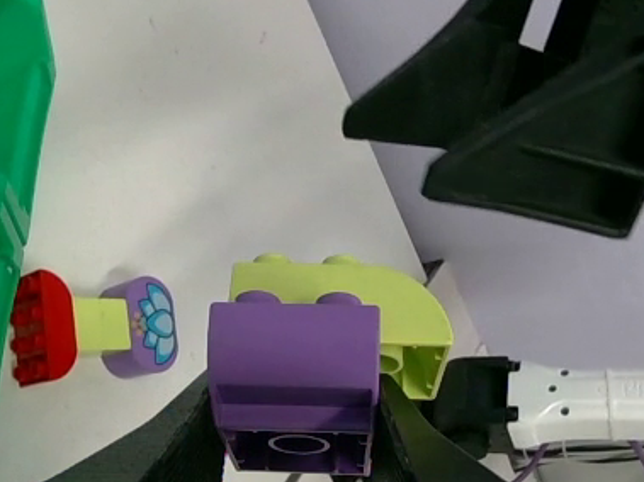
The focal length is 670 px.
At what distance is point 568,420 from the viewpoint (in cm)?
53.0

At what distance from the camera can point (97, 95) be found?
1.575ft

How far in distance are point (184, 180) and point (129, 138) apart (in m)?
0.056

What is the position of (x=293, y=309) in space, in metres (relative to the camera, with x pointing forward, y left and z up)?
(0.122, 0.005, -0.013)

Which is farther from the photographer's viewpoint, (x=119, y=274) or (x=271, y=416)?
(x=119, y=274)

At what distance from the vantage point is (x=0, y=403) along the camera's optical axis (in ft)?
1.191

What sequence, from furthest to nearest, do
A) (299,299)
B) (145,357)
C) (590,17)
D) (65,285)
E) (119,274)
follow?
(119,274) > (145,357) > (65,285) > (590,17) > (299,299)

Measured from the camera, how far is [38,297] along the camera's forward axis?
1.211 feet

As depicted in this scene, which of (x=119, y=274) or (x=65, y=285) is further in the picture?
(x=119, y=274)

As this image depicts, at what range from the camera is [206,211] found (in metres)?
0.543

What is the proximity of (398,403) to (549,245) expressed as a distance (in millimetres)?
737

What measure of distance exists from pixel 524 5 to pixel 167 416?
0.799 ft

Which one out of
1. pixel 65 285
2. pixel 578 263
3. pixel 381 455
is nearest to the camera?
pixel 381 455

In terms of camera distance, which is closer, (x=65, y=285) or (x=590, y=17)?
(x=590, y=17)

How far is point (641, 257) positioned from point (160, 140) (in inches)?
22.09

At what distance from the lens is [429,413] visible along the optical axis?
1.869 ft

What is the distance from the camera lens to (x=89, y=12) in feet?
1.624

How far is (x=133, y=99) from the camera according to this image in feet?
1.671

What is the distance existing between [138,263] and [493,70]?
0.285 metres

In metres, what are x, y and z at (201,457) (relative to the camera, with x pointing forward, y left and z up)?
(0.111, 0.021, -0.037)

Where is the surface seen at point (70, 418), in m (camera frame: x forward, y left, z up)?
(0.395, 0.153, -0.108)

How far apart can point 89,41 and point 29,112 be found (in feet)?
0.431

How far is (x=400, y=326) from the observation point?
0.455 feet
